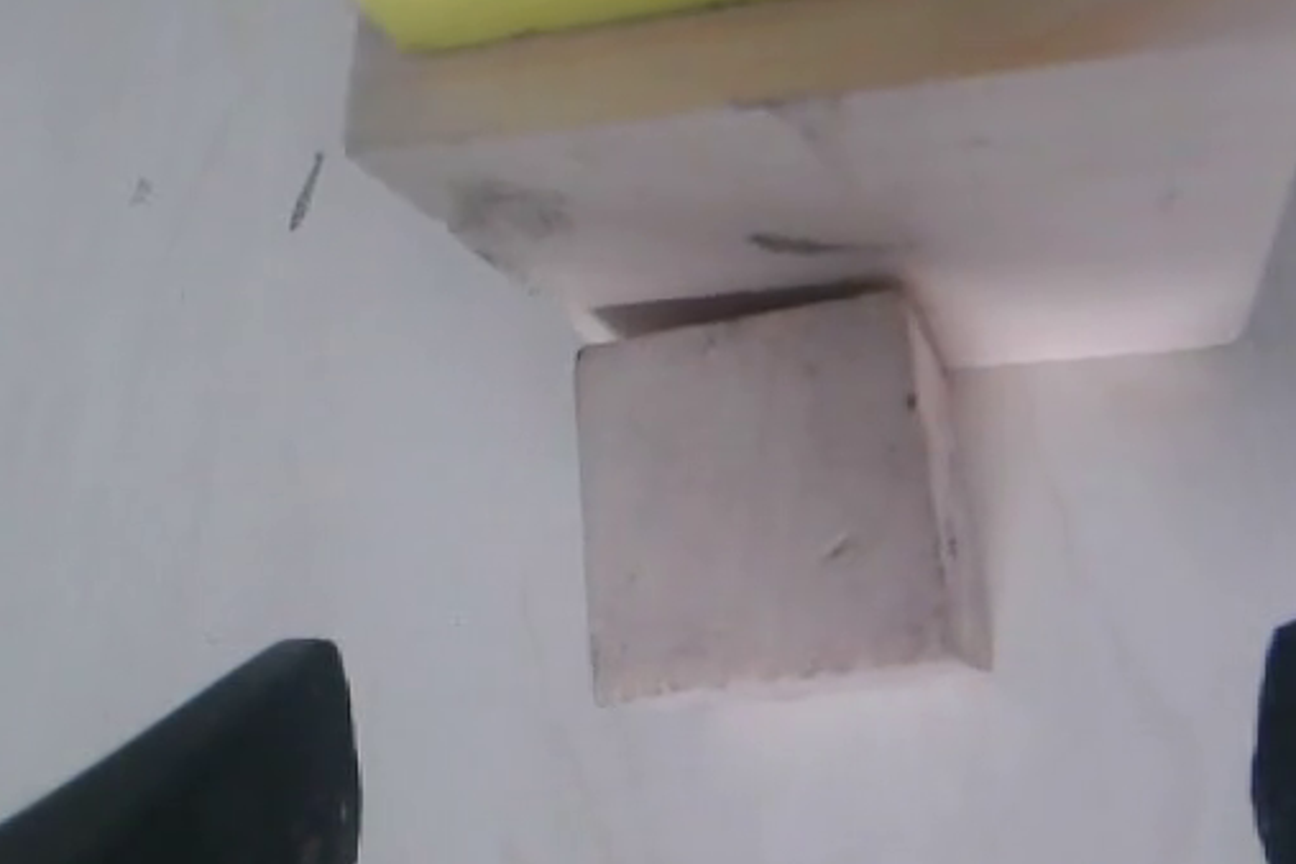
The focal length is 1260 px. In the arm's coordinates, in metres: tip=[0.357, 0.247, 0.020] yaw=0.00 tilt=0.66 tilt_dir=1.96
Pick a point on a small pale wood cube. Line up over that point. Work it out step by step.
Small pale wood cube: pixel (775, 504)
Spot straight below the gripper: (897, 716)
Offset right in the image ≈ -0.006 m
Offset up in the image ≈ 0.022 m
Image right, in the arm's axes = (cos(yaw), sin(yaw)) = (cos(0.00), sin(0.00)) = (1.000, 0.000)
Image up, in the arm's axes = (-sin(yaw), cos(yaw)) = (0.000, 1.000)
Move = offset right × image right + offset up × image up = -0.006 × (1.000, 0.000) + 0.022 × (0.000, 1.000) = (-0.006, 0.022) m
New position = tip + move = (0.357, 0.247) + (-0.006, 0.022) = (0.351, 0.269) m
Length of the move = √((-0.006)² + 0.022²) = 0.023 m
Lined up to begin with (within 0.02 m)? 0.023 ≥ 0.02, so no
